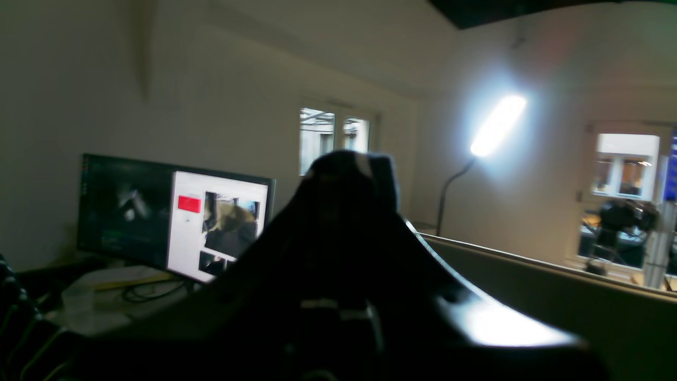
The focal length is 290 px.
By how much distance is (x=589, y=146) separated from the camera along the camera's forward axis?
2398mm

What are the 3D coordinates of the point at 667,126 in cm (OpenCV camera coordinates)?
(250.5, -49.3, 215.9)

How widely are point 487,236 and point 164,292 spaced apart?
2.696m

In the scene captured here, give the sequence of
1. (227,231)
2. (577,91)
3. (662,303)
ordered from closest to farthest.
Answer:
(662,303) → (227,231) → (577,91)

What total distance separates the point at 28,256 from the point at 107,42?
102.1cm

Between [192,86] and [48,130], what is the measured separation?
0.669 meters

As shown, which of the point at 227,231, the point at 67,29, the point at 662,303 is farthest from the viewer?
the point at 67,29

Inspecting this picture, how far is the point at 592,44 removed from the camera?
90.59 inches

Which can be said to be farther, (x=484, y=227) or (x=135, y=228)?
(x=484, y=227)

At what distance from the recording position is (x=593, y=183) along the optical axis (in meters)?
2.405

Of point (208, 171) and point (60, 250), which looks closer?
point (208, 171)

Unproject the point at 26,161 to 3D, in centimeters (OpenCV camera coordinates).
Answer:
(-131.9, -12.3, 120.2)

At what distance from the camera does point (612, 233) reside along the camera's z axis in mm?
929

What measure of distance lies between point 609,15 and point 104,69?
11.295 ft

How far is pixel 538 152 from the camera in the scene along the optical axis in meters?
2.554

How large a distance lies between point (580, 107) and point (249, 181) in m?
2.873

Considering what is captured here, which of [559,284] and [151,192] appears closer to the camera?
[559,284]

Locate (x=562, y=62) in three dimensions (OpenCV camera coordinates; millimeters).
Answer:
(1877, -1081, 2412)

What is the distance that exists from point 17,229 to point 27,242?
0.211ft

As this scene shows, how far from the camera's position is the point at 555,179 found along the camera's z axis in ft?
8.260

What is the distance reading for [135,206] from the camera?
900 millimetres

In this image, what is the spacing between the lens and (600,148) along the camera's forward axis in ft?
7.778

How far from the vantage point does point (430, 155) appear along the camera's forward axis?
9.659 feet
